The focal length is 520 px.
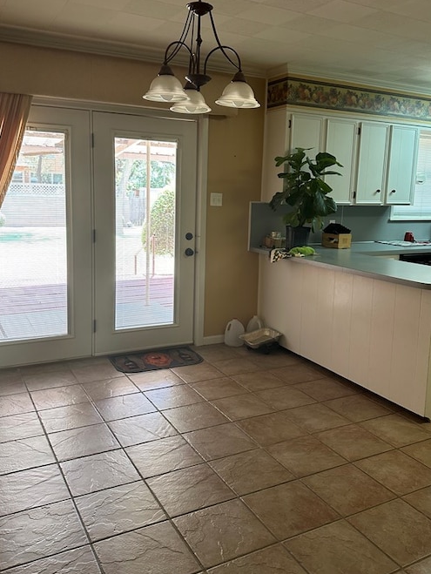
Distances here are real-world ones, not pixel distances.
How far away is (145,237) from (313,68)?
2.06 m

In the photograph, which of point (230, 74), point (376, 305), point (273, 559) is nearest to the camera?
point (273, 559)

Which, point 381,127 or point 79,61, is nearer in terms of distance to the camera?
point 79,61

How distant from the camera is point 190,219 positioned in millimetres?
4575

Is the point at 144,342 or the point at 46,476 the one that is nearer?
the point at 46,476

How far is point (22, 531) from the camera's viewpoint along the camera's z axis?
2.31 metres

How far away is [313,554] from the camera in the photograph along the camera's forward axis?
85.9 inches

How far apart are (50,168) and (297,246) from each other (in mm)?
2095

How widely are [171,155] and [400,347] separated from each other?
242 cm

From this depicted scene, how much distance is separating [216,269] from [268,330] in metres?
0.74

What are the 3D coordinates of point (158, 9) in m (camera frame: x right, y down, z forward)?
(-0.35, -1.67, 3.03)

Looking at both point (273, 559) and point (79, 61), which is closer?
point (273, 559)

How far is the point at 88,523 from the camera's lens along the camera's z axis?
2.37 m

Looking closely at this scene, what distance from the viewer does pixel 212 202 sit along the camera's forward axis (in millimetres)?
4597

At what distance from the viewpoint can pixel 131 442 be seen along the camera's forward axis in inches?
121

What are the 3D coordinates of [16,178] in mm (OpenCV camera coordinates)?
(-1467, -808, 3859)

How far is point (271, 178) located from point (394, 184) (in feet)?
4.47

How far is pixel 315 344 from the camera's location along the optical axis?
14.0 ft

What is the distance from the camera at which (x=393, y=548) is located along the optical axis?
2.21 metres

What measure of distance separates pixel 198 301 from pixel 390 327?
1.85m

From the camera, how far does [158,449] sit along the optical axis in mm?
2995

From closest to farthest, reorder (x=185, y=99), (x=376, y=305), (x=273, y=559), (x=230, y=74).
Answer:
1. (x=273, y=559)
2. (x=185, y=99)
3. (x=376, y=305)
4. (x=230, y=74)

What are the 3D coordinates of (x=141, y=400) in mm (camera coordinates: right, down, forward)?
(-507, 776, 3651)
